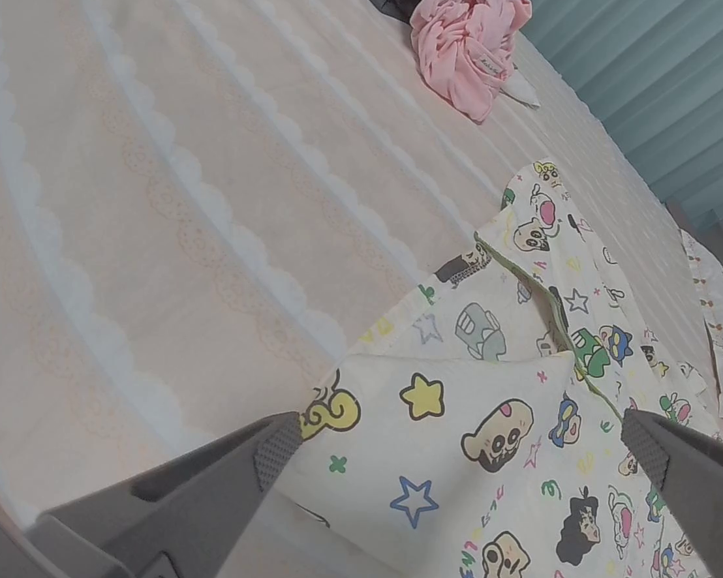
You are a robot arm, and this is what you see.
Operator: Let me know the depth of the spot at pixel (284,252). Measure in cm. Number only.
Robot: 18.2
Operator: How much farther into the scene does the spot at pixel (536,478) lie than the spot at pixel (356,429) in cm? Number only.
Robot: 3.8
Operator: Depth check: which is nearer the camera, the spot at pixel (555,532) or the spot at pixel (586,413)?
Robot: spot at pixel (555,532)
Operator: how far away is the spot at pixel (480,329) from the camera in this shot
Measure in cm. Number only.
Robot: 22.5
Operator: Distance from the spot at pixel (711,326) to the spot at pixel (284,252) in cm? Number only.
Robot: 98.1
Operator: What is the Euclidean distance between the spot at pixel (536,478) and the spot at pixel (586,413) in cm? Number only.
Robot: 8.7
